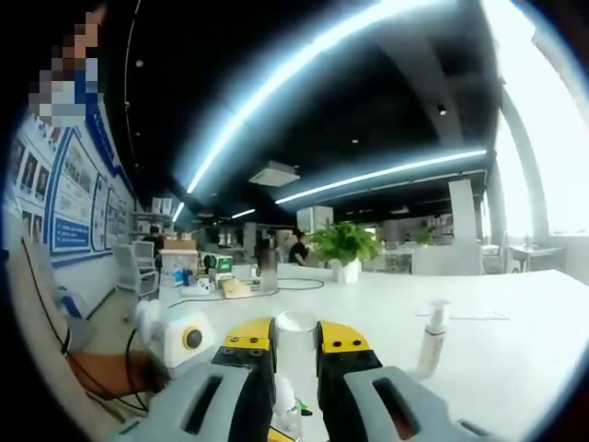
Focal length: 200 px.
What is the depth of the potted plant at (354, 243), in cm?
99.6
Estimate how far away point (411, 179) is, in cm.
434.3
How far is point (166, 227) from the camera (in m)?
4.263
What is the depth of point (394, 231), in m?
5.383
